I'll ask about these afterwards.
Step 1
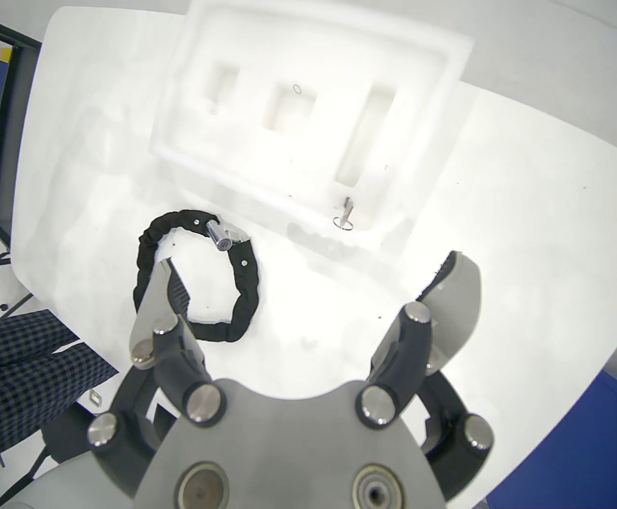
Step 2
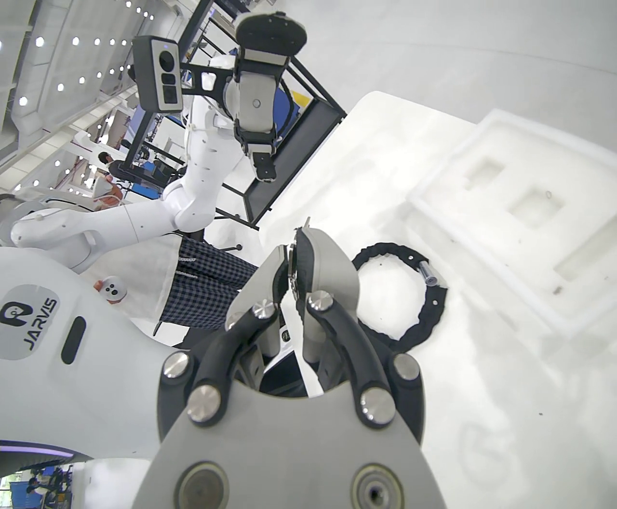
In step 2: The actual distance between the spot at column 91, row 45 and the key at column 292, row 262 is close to 728 cm.
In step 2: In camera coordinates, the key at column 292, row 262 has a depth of 12 cm.
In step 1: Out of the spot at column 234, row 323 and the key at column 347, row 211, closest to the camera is the key at column 347, row 211.
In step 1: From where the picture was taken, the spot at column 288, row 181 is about 24 cm away.
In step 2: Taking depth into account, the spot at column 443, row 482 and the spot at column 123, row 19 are 787 cm apart.
